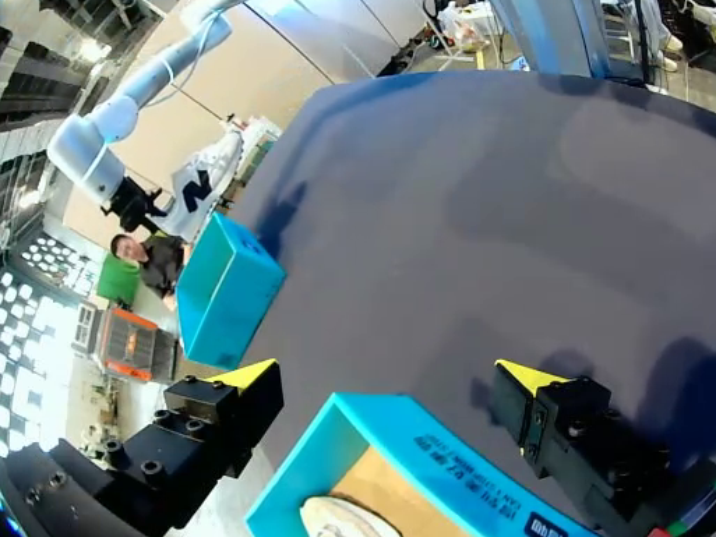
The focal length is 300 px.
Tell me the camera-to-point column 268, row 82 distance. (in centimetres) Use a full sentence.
Point column 268, row 82 sits 192.8 centimeters from the camera.
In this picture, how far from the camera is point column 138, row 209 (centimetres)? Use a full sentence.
From the viewpoint of this photo, point column 138, row 209 is 48.5 centimeters away.
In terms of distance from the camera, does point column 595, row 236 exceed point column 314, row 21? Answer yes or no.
no
